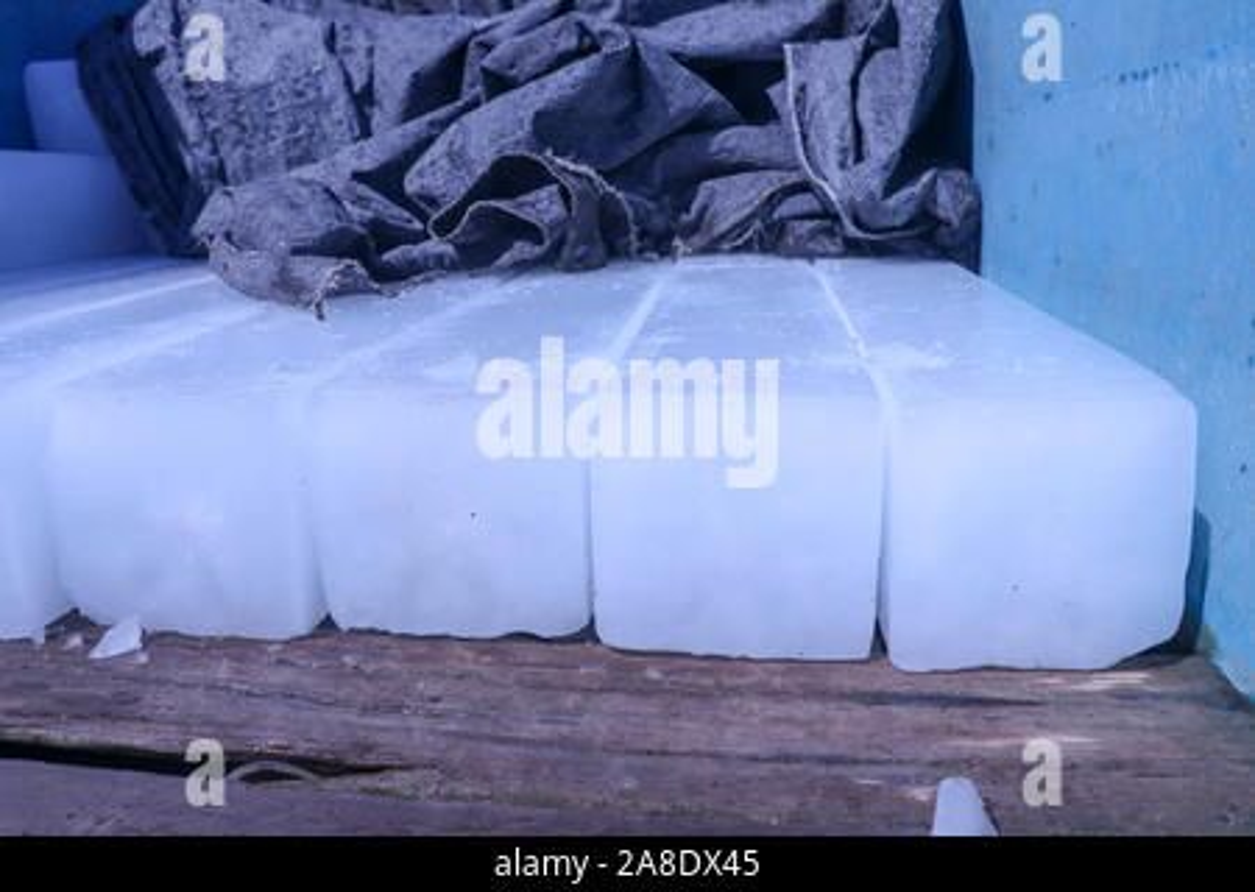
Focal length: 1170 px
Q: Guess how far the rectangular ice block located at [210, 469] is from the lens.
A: The camera is 118.6 cm from the rectangular ice block located at [210, 469].
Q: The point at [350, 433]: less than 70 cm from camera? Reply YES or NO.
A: NO.
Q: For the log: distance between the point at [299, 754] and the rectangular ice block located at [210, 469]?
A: About 31.7 cm apart.
